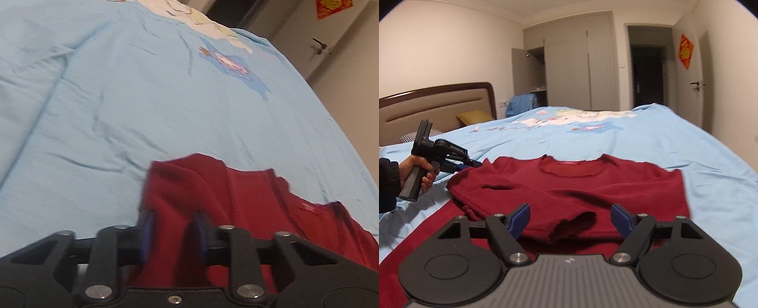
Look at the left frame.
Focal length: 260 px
Relative to the camera, the bed cover @ (34, 89) sits at a depth of 17.3cm.
In this photo, of the point at (209, 75) and the point at (240, 286), the more distant one is the point at (209, 75).
Seen from the camera, the point at (211, 57) lies at a depth of 61.5cm.
